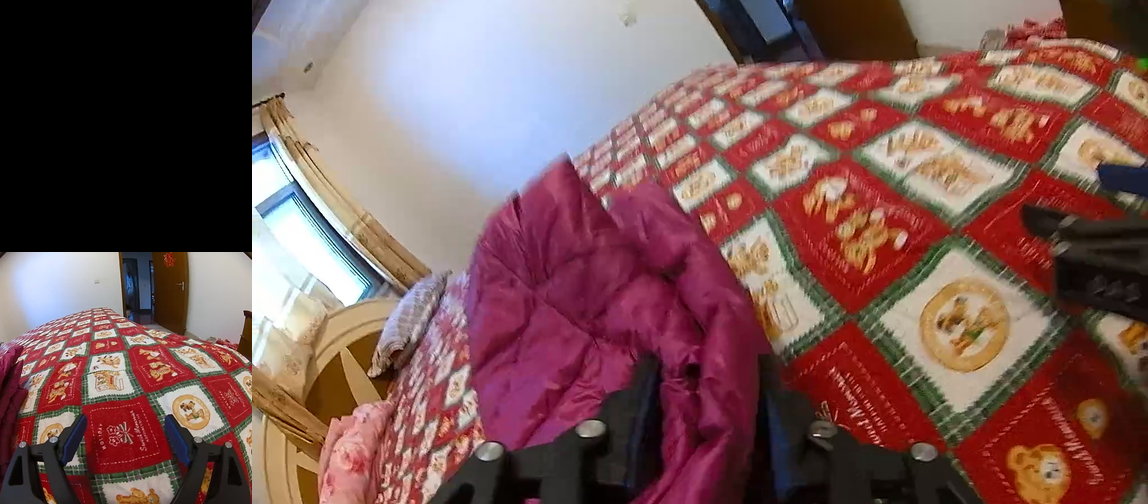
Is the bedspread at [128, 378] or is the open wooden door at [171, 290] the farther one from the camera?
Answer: The open wooden door.
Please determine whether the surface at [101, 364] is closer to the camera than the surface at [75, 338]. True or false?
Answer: True.
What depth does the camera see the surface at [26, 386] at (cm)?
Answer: ~21.7 cm.
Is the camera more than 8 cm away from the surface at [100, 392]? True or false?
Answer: True.
